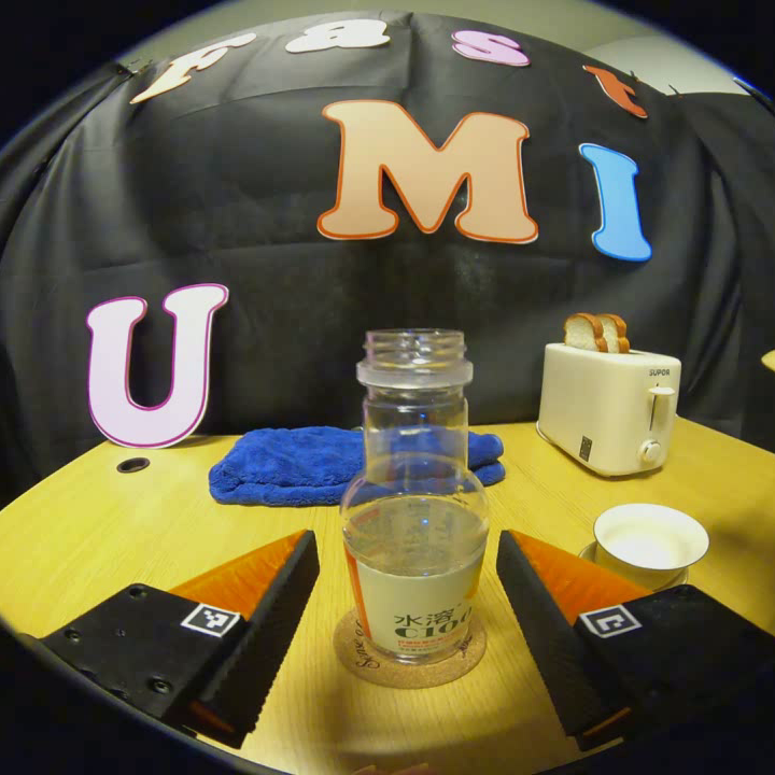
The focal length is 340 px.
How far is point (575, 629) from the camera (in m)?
0.065
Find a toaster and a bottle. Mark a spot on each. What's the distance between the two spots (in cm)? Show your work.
Toaster: at (609, 391), depth ≈ 33.3 cm
Bottle: at (413, 507), depth ≈ 10.5 cm
Offset in the image plane ≈ 22.0 cm
Depth offset = 33.3 - 10.5 = 22.8 cm
Distance = sqrt(offset in the image plane^2 + depth offset^2) = sqrt(22.0^2 + 22.8^2) = 31.7 cm
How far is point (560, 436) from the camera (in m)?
0.433
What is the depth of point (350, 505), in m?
0.113
